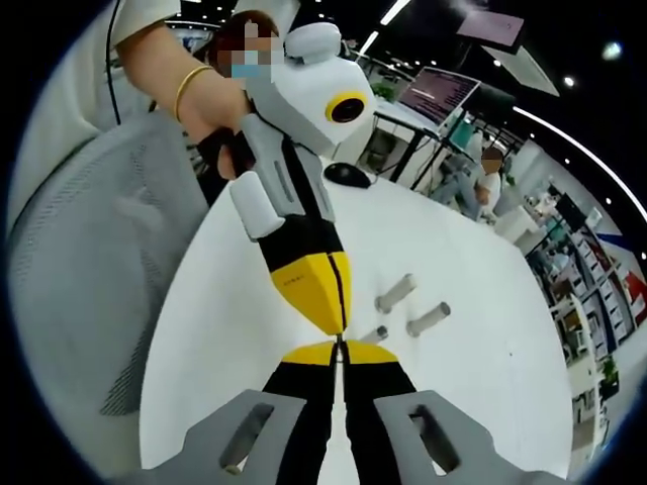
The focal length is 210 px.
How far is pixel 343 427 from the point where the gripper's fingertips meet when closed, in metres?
0.121

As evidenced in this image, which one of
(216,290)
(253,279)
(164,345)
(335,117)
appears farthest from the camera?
(253,279)

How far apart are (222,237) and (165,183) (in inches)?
4.25

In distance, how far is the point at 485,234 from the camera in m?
0.636

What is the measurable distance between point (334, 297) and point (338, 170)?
1.231 ft

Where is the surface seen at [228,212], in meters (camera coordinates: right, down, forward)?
(-0.154, -0.049, 0.284)

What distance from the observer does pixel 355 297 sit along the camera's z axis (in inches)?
10.58

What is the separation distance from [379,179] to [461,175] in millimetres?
1892

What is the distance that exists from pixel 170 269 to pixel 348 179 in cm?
37.3

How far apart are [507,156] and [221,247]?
6.585m

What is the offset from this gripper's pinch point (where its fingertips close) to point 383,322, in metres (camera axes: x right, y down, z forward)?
(0.059, 0.037, 0.132)

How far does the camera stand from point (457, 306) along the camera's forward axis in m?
0.329

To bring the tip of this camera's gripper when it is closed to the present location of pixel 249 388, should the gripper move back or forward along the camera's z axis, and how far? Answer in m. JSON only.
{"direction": "forward", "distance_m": 0.027}

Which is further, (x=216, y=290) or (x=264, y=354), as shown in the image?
(x=216, y=290)

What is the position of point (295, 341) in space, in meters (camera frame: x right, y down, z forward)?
(-0.040, 0.099, 0.205)

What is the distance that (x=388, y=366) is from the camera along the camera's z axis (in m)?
0.075

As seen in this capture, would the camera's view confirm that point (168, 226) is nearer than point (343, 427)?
No

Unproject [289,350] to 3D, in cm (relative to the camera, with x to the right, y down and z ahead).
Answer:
(-4.5, 10.6, 19.5)

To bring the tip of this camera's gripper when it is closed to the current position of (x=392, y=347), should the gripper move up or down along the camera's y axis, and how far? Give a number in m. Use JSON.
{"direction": "down", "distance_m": 0.064}

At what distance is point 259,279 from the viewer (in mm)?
236

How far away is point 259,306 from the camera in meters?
0.215

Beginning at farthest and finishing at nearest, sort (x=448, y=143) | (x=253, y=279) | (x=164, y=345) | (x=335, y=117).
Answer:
(x=448, y=143) > (x=253, y=279) > (x=164, y=345) > (x=335, y=117)

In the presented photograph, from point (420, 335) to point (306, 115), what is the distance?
28.7 cm

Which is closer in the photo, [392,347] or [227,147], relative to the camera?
[227,147]

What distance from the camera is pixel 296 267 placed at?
0.330 feet

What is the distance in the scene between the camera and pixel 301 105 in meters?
0.101

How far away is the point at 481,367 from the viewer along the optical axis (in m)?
0.253
